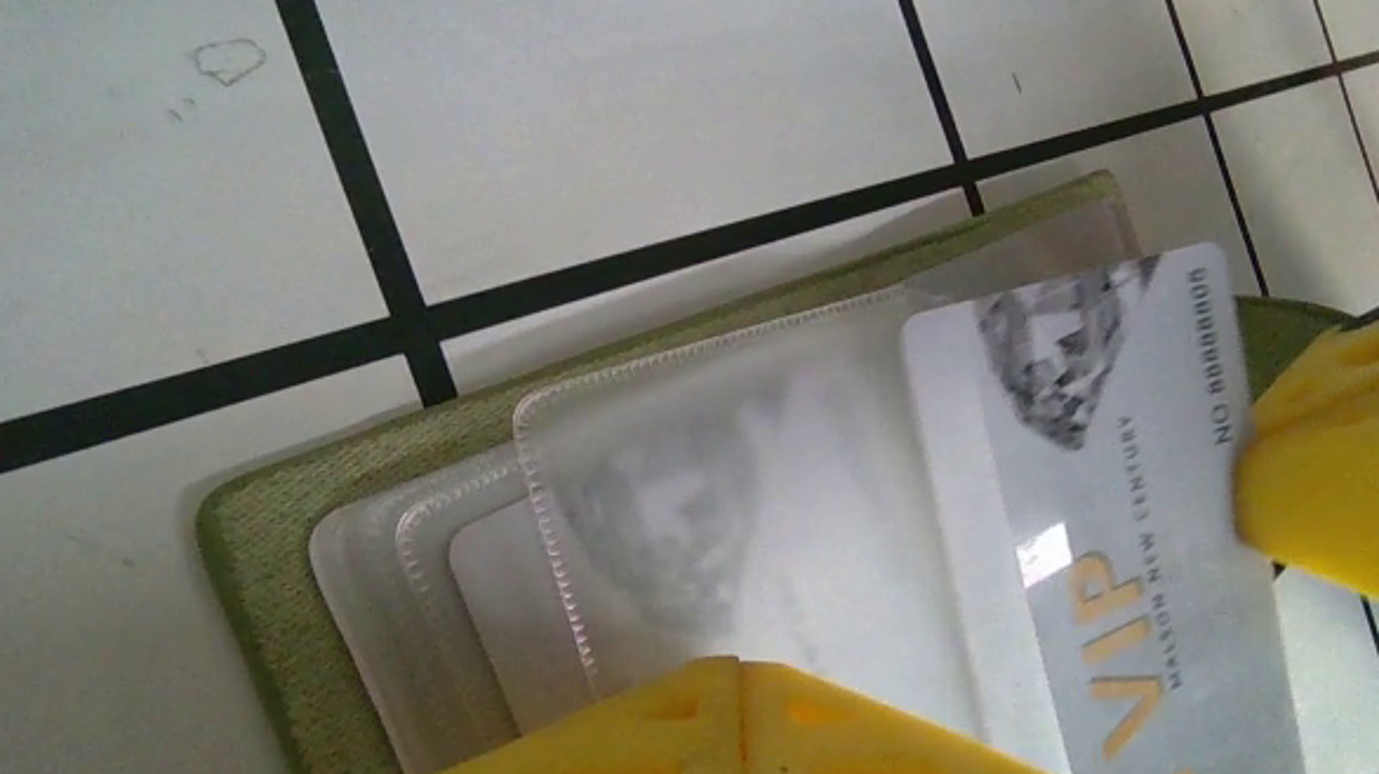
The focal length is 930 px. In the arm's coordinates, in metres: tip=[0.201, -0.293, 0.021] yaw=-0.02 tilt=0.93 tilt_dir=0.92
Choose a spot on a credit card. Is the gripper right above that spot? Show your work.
Credit card: pixel (1118, 577)
Going straight down, the gripper lands at: (652, 699)
Error right in the picture ≈ 0.058 m
Error up in the picture ≈ 0.013 m
Picture right, in the arm's axes = (cos(yaw), sin(yaw)) = (cos(-0.02), sin(-0.02)) = (1.000, -0.020)
Picture up, in the arm's axes = (-sin(yaw), cos(yaw)) = (0.020, 1.000)
Move = error right × picture right + error up × picture up = 0.058 × (1.000, -0.020) + 0.013 × (0.020, 1.000) = (0.058, 0.012) m
Goal = tip + move = (0.201, -0.293) + (0.058, 0.012) = (0.259, -0.281) m
Length of the move = √(0.058² + 0.012²) = 0.059 m
Lined up (within 0.02 m)? 0.059 ≥ 0.02, so no
